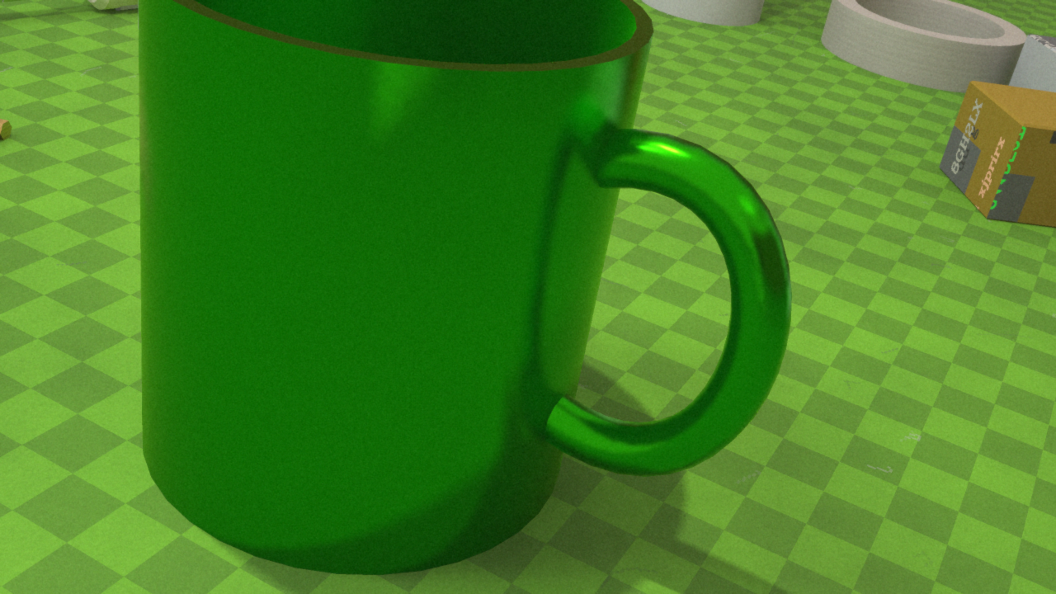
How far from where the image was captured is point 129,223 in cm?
30.5

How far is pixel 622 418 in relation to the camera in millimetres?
261

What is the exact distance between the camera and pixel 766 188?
400 mm

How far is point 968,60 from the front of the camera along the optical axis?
54.2 cm

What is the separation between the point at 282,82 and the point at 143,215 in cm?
5.1

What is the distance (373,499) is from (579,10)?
0.102 metres

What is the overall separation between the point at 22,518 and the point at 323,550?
5.5 cm

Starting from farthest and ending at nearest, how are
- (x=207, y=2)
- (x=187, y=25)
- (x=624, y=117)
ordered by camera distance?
(x=207, y=2) → (x=624, y=117) → (x=187, y=25)

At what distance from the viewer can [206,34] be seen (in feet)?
0.539

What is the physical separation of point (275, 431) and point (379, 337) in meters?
0.027

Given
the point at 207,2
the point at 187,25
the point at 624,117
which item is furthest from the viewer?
the point at 207,2

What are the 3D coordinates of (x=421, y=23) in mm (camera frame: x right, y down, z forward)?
(-23, -58, 240)

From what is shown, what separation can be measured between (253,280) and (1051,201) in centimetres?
32.4

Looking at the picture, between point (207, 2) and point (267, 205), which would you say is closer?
point (267, 205)

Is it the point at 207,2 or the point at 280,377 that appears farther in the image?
the point at 207,2

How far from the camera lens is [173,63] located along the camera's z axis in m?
0.172

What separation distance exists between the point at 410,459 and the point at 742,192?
0.234 feet

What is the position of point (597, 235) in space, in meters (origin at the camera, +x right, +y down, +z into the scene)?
(0.012, -0.011, 0.198)

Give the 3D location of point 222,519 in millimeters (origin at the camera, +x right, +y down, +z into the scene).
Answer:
(-55, 40, 204)

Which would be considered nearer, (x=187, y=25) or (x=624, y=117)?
(x=187, y=25)

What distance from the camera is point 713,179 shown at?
17.9cm

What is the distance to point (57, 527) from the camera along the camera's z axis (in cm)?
20.3

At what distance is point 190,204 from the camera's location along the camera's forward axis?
17.9 cm
